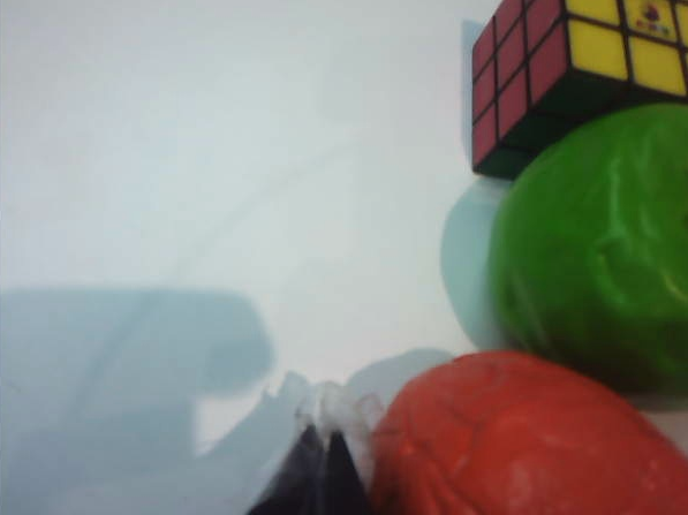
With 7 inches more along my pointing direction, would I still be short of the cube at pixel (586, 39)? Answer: No
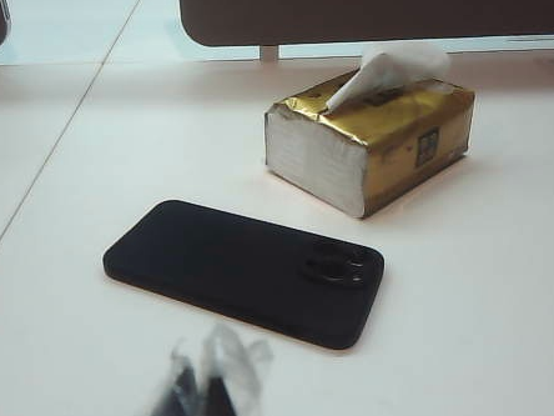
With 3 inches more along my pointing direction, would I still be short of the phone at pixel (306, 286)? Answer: Yes
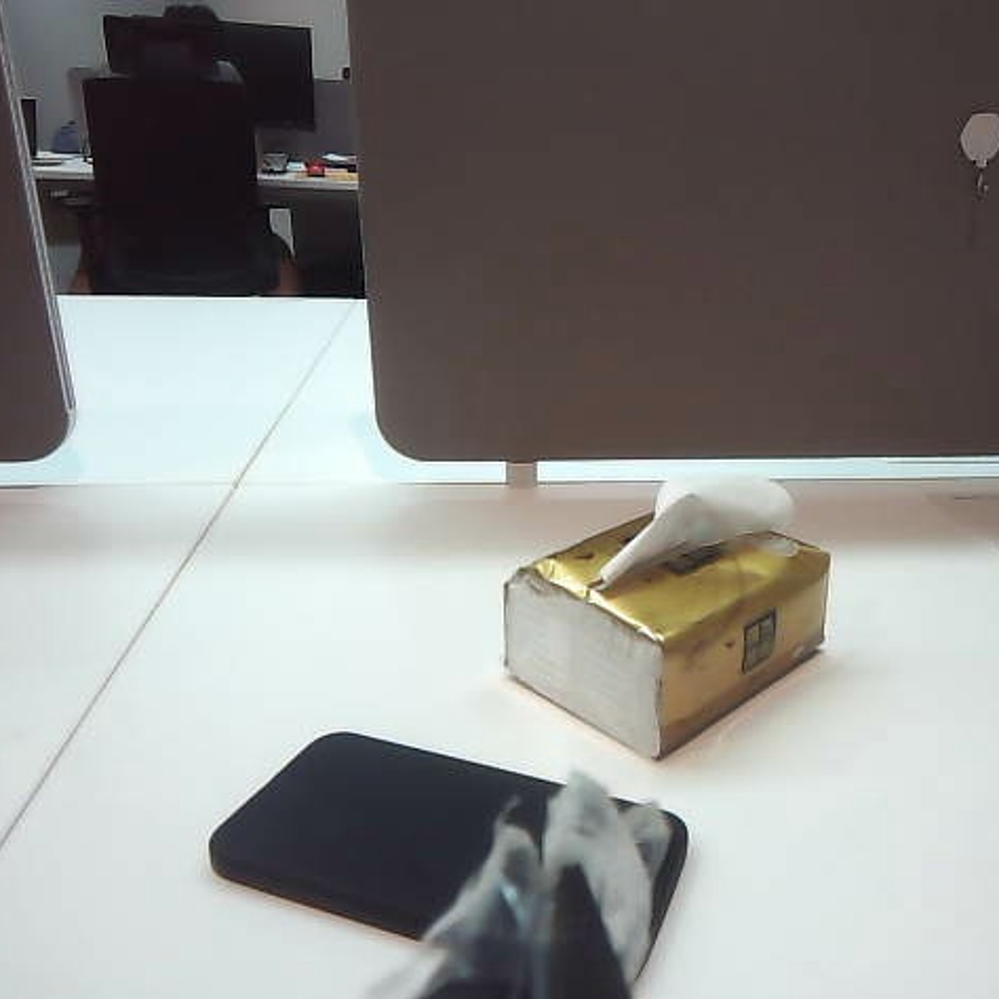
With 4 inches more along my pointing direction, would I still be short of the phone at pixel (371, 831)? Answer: Yes
